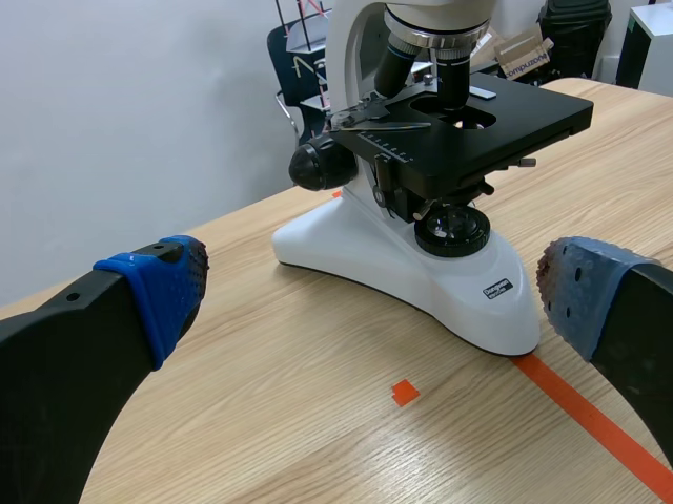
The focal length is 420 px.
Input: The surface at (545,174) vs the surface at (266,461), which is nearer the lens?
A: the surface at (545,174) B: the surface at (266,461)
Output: B
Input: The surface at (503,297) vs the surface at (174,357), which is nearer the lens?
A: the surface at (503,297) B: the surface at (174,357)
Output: A
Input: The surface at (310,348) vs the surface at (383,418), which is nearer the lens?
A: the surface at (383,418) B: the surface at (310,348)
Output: A
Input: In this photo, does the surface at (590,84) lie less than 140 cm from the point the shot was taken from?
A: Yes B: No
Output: A
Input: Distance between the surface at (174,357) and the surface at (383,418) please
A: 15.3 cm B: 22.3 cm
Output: B
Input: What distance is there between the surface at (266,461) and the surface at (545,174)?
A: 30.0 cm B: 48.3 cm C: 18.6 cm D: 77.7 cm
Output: B
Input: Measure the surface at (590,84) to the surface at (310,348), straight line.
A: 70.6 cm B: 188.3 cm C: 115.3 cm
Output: A
